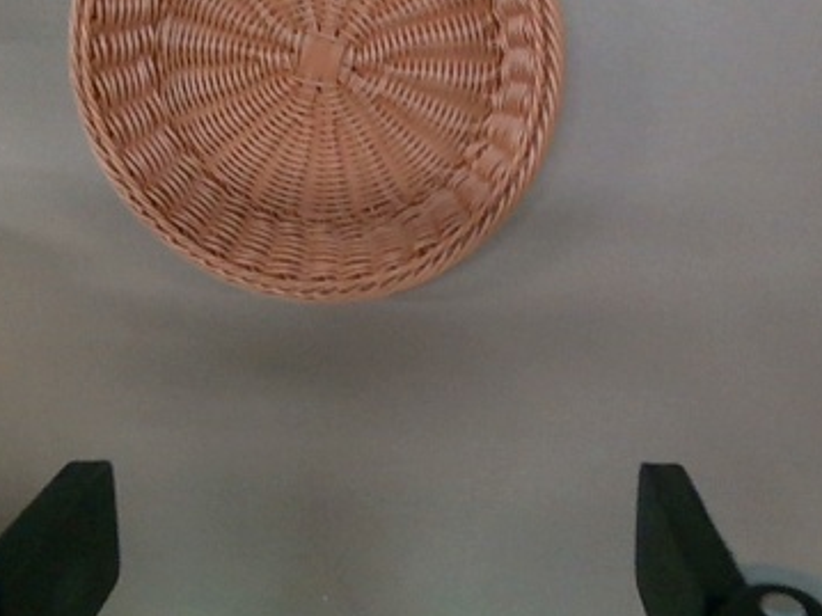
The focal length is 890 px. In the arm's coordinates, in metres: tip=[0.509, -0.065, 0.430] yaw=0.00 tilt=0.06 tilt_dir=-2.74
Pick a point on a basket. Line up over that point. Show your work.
Basket: at (317, 49)
Spot straight below the gripper: (461, 154)
Gap right in the image ≈ -0.090 m
Gap up in the image ≈ 0.067 m
Image right, in the arm's axes = (cos(yaw), sin(yaw)) = (cos(0.00), sin(0.00)) = (1.000, 0.000)
Image up, in the arm's axes = (-sin(yaw), cos(yaw)) = (0.000, 1.000)
Move = gap right · image right + gap up · image up = -0.090 · (1.000, 0.000) + 0.067 · (0.000, 1.000) = (-0.090, 0.067) m
Target = tip + move = (0.509, -0.065) + (-0.090, 0.067) = (0.419, 0.002) m
Length of the move = √((-0.090)² + 0.067²) = 0.112 m
Lined up to begin with (within 0.02 m)? 0.112 ≥ 0.02, so no
